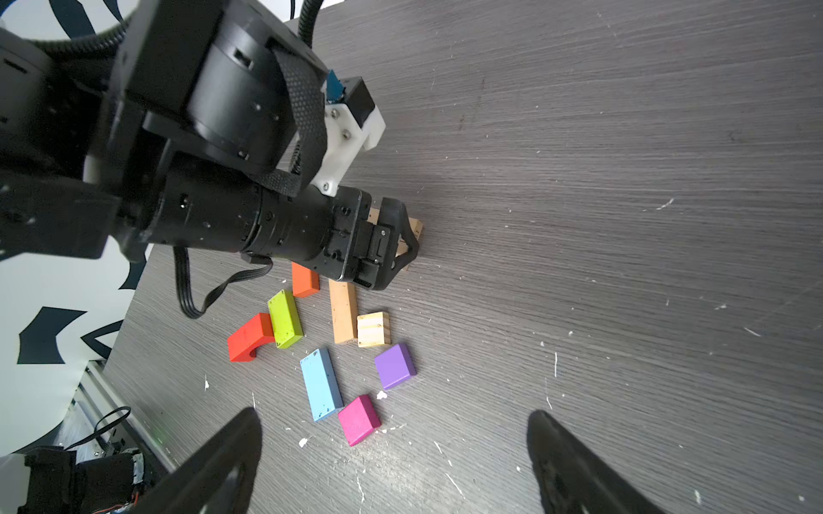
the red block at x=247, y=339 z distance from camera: 13.4 inches
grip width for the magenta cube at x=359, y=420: 1.4 inches
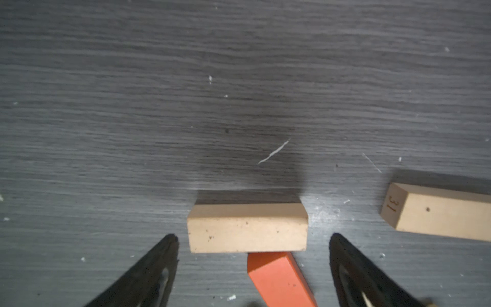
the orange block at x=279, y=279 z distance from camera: 4.6 inches
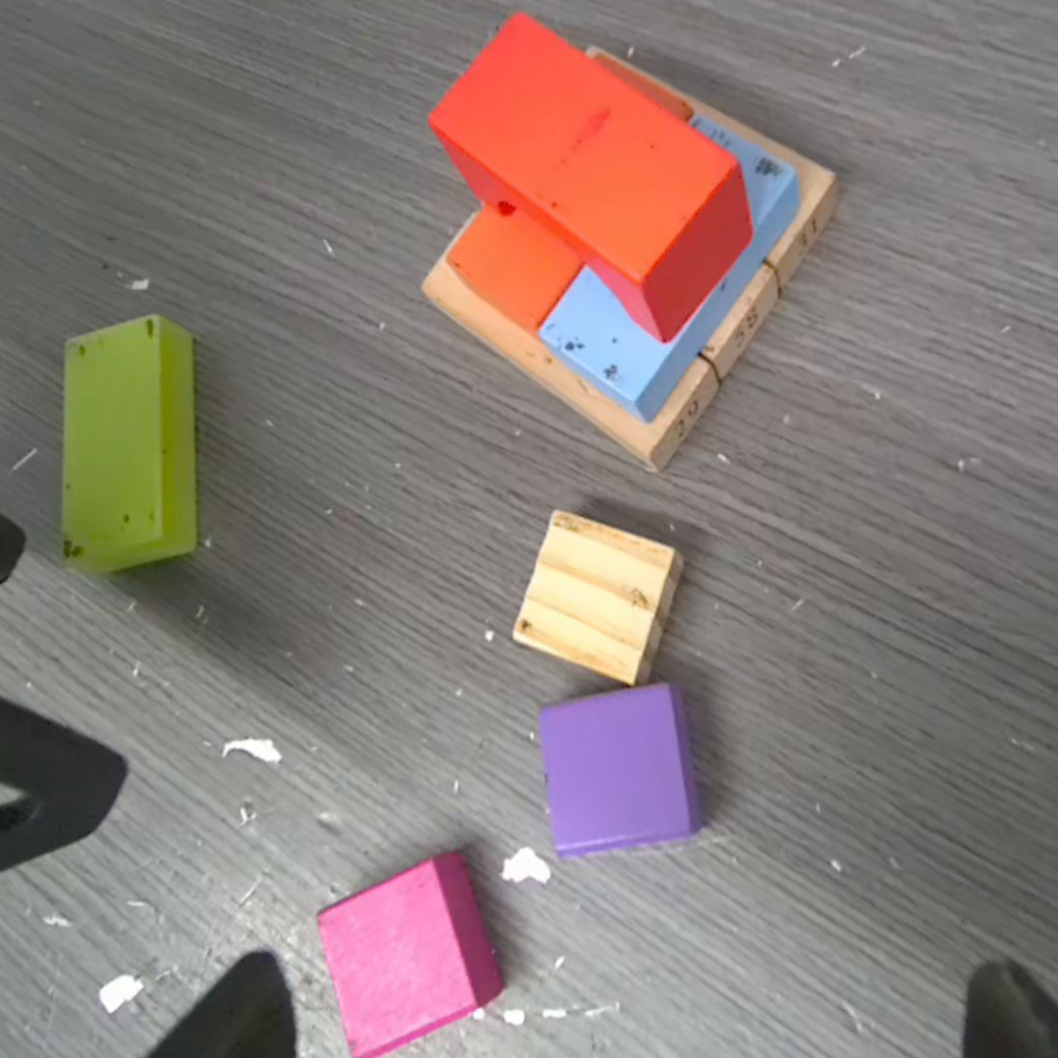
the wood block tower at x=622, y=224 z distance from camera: 6.7 inches
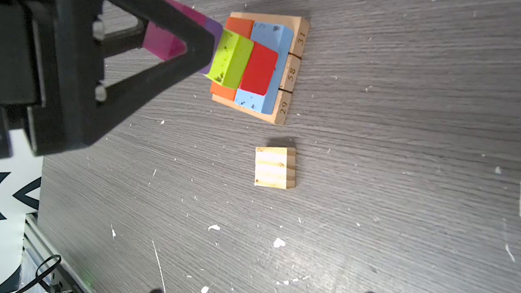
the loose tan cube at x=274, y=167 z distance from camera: 8.5 inches
